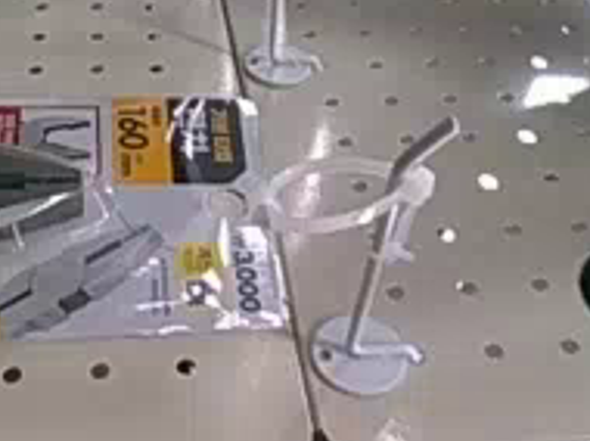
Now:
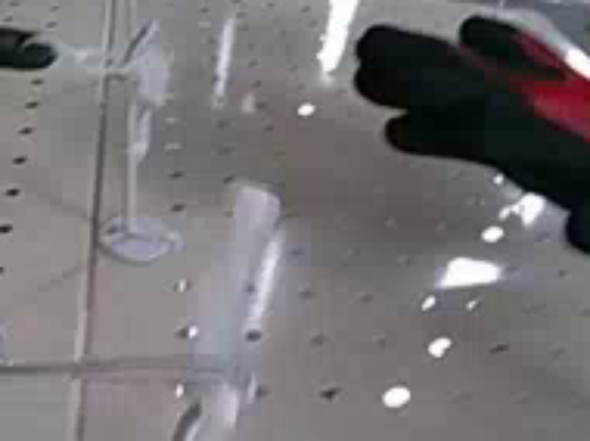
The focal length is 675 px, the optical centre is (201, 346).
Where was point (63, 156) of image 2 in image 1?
[189, 0]
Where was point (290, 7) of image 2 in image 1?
out of view
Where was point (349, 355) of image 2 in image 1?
[500, 149]
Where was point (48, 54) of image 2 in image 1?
out of view
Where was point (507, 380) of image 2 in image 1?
out of view
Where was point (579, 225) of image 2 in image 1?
out of view
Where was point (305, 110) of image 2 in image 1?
out of view
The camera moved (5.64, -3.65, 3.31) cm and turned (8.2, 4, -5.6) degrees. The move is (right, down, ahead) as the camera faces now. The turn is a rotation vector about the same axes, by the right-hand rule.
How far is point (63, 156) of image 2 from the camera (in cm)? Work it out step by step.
Match in image 1: (189, 0)
Lens distortion: small
With the camera's turn undone = (189, 0) rotated by (-8.2, -4, 5.6) degrees = (171, 112)
Parallax in x = 171 - 63 = 108 px
Pixels from centre = 171 - 201 = -30 px
Depth = (focal length * move right - pixels from centre * move ahead) / parallax = (675 * 5.64 - (-30) * 3.31) / 108 = (3807 - (-99.3)) / 108 = 3906.3 / 108 = 36.2 cm
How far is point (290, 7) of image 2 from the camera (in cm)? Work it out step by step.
Match in image 1: out of view, so can't triangulate
Depth: about 56.3 cm
